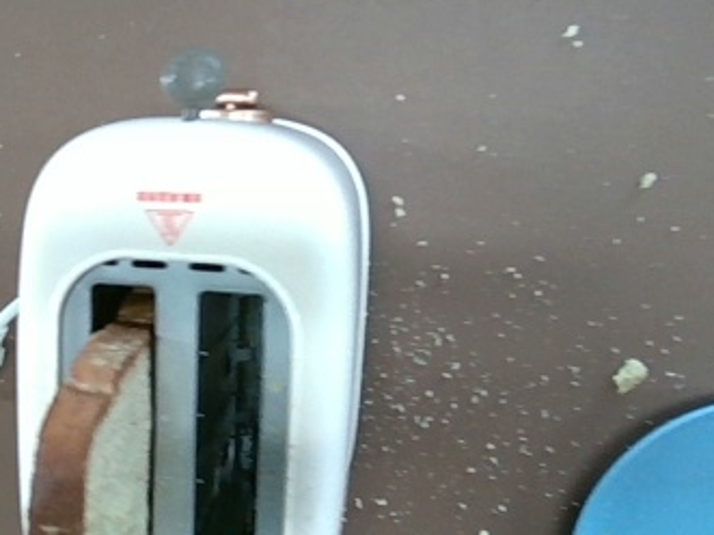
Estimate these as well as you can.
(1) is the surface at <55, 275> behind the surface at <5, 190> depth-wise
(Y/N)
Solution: N
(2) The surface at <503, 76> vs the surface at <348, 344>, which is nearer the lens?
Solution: the surface at <348, 344>
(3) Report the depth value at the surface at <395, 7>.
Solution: about 44.6 centimetres
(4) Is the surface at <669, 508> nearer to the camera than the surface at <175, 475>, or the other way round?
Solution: the surface at <175, 475>
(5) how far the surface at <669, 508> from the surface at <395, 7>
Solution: about 31.0 centimetres
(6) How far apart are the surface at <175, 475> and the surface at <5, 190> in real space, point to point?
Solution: about 23.0 centimetres
